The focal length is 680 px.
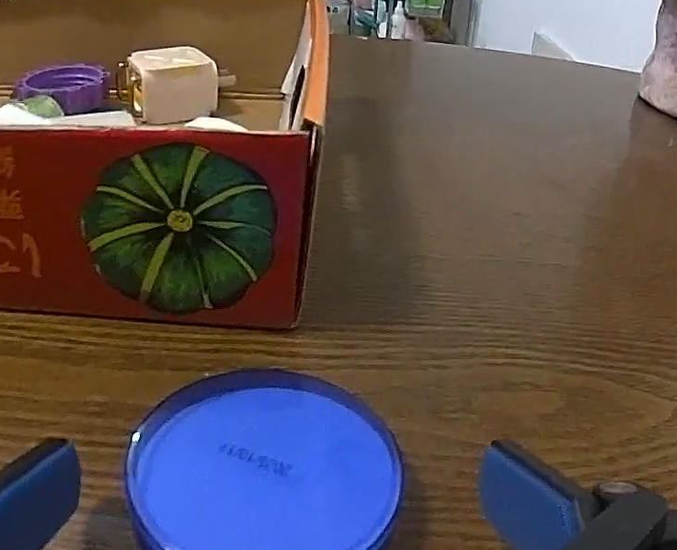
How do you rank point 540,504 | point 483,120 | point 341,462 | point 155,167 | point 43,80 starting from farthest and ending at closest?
point 483,120, point 43,80, point 155,167, point 341,462, point 540,504

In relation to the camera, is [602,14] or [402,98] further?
[602,14]

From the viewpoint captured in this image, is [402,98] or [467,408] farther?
[402,98]

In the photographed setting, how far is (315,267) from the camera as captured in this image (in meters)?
0.258

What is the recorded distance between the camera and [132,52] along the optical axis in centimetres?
36.9

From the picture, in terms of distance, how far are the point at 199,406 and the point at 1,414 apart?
63 millimetres

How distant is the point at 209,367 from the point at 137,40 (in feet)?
0.842

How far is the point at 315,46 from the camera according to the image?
258 mm

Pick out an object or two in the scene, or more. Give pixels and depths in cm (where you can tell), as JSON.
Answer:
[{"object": "blue round lid", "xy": [269, 482], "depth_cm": 15.4}, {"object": "beige cube", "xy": [172, 82], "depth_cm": 35.0}, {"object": "purple cap", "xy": [63, 82]}, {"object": "wooden table", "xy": [604, 321], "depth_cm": 24.6}]

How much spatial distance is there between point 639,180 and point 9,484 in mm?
363

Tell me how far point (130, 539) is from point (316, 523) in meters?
0.047

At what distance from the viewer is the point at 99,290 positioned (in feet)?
0.693

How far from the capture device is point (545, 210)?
1.046 feet

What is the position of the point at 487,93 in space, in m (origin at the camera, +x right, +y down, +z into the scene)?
(0.105, -0.127, 0.462)

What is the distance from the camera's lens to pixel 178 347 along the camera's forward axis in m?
0.212

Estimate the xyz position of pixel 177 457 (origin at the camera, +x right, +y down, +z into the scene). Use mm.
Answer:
(-38, 44, 157)

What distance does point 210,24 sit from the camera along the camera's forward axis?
379mm

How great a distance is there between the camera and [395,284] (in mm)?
254
